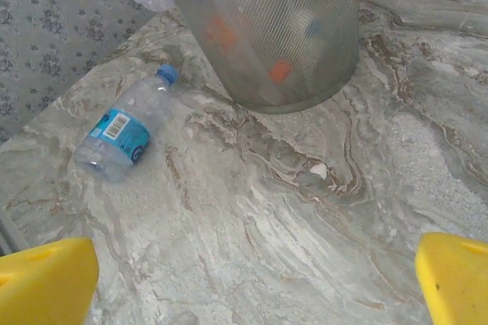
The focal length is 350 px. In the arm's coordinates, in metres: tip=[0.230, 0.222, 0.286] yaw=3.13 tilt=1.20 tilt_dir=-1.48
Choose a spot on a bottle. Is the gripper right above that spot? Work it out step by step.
Bottle: pixel (116, 142)
Spot straight below the gripper: below the picture
Error right in the picture ≈ -0.243 m
Error up in the picture ≈ 0.251 m
Picture right, in the arm's axes = (cos(yaw), sin(yaw)) = (cos(3.13), sin(3.13)) = (-1.000, 0.012)
Picture up, in the arm's axes = (-sin(yaw), cos(yaw)) = (-0.012, -1.000)
Move = error right · picture right + error up · picture up = -0.243 · (-1.000, 0.012) + 0.251 · (-0.012, -1.000) = (0.240, -0.254) m
Target = tip + move = (0.230, 0.222) + (0.240, -0.254) = (0.470, -0.032) m
Length of the move = √(0.240² + (-0.254)²) = 0.349 m
Lined up (within 0.02 m)? 0.349 ≥ 0.02, so no
